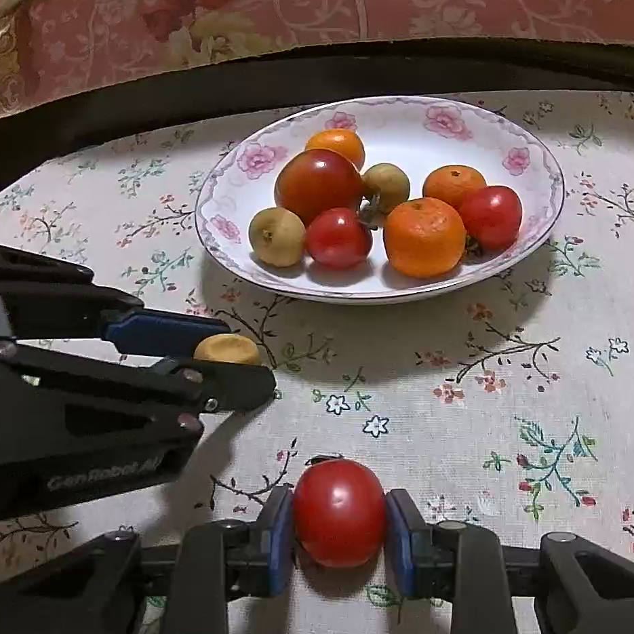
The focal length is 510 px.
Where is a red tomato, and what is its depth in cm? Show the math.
Pixel: (338, 495)
Edges: (339, 459), (339, 567)
Span in pixels = 567 - 459 = 108 px
Real span ~ 3.0 cm
Depth = focal length * real span / span in pixels = 510 * 3.0 / 108 = 14.2 cm
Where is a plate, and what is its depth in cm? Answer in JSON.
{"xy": [420, 134], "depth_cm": 27.8}
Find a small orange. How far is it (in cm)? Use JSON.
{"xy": [345, 143], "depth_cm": 25.1}
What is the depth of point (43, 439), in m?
0.095
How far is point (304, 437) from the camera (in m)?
0.191
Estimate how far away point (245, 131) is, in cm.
34.0
